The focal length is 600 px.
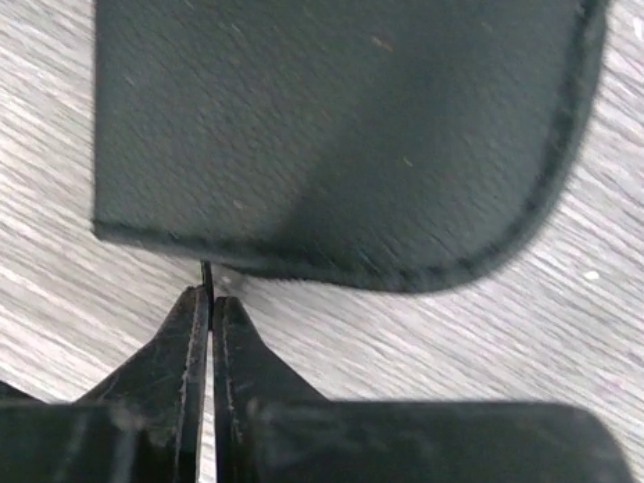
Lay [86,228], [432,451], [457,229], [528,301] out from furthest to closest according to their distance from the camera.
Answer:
[528,301] → [86,228] → [457,229] → [432,451]

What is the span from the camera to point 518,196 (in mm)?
117

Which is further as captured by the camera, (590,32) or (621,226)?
(621,226)

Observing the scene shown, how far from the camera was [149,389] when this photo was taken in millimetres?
83

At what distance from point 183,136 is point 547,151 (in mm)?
69

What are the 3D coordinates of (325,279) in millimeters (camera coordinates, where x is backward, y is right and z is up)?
(-120, 0, -8)

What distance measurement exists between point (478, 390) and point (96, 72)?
128mm

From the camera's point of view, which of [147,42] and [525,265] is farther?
[525,265]

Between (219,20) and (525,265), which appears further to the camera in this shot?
(525,265)

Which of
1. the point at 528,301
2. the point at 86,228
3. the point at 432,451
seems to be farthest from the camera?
the point at 528,301

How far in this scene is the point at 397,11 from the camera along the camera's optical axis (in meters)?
0.115

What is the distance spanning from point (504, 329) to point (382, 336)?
32mm

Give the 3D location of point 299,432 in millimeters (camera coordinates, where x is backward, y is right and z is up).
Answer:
(-34, -1, -11)

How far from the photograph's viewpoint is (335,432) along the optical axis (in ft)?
0.111

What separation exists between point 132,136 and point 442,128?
6.1 cm

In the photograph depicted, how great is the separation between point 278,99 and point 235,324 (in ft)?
0.147

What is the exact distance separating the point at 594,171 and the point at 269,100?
8.6cm

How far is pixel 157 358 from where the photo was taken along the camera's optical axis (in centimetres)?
9.6

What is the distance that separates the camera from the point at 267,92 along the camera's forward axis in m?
0.116

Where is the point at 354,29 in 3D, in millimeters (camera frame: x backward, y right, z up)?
(-115, 6, 40)

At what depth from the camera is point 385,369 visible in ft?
0.545

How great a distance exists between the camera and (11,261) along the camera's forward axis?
144 mm

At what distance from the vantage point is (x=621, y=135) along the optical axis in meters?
0.155
